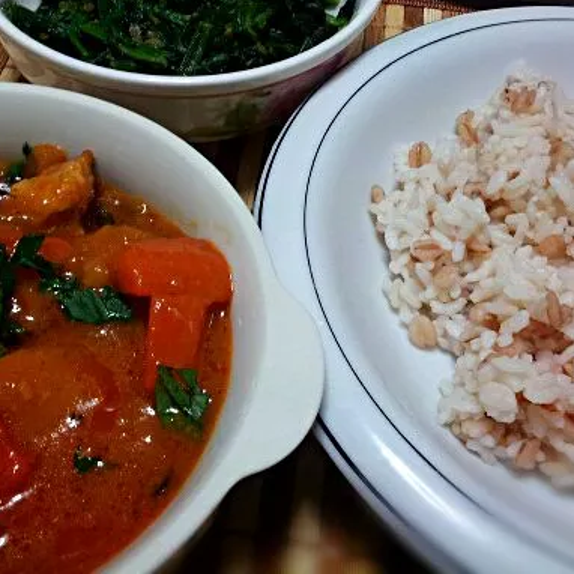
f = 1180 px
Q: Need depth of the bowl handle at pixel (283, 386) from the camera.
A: Around 285 millimeters
